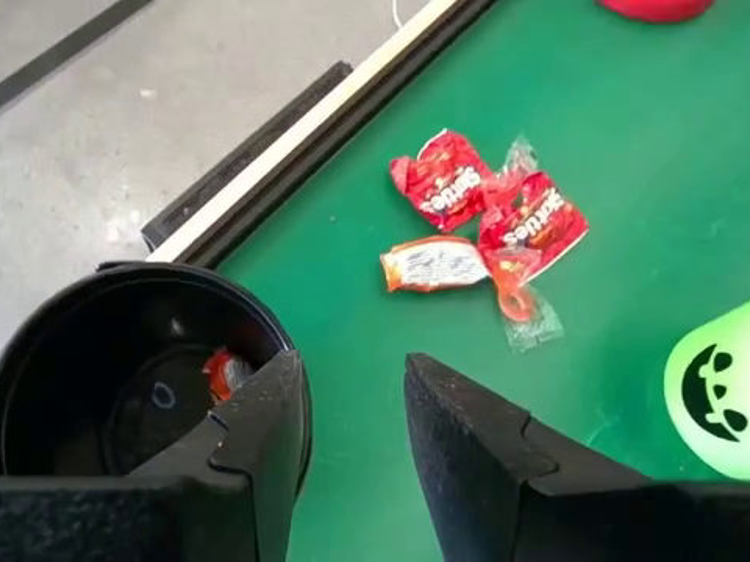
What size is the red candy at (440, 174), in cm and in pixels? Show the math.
Actual size: about 6.5 cm
Endpoints: (422, 149), (471, 216)
Apparent size = sqrt((471 - 422)^2 + (216 - 149)^2) = 83 px
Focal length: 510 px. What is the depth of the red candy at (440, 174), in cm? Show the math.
Distance = focal length * actual size / apparent size = 510 * 6.5 / 83 = 39.9 cm
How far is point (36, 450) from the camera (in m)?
0.25
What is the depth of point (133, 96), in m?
1.40
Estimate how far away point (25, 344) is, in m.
0.24
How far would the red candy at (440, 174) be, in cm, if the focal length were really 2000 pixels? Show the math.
Distance = focal length * actual size / apparent size = 2000 * 6.5 / 83 = 156.6 cm
